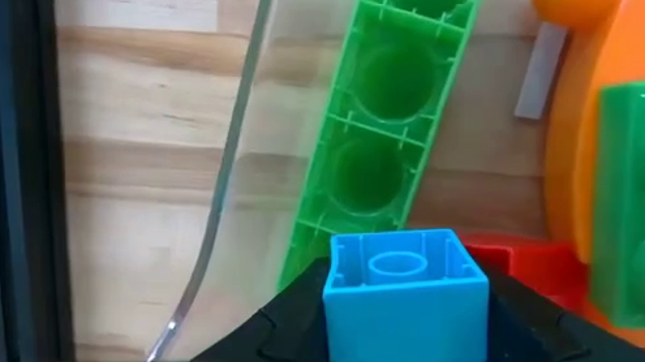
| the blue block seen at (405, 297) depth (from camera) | 7.8 cm |
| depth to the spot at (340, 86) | 12.3 cm |
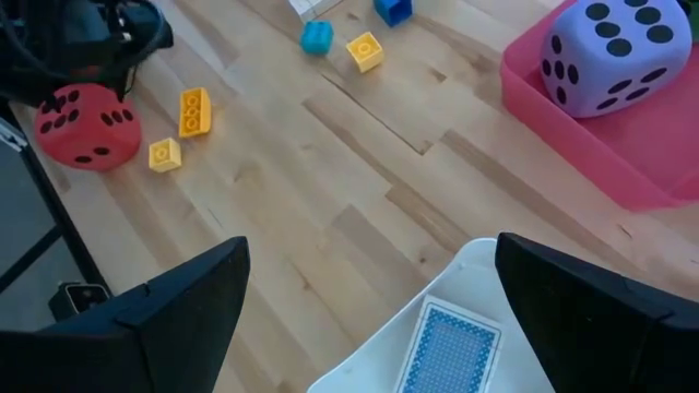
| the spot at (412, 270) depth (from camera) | 34.1 cm |
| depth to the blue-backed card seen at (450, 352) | 27.6 cm |
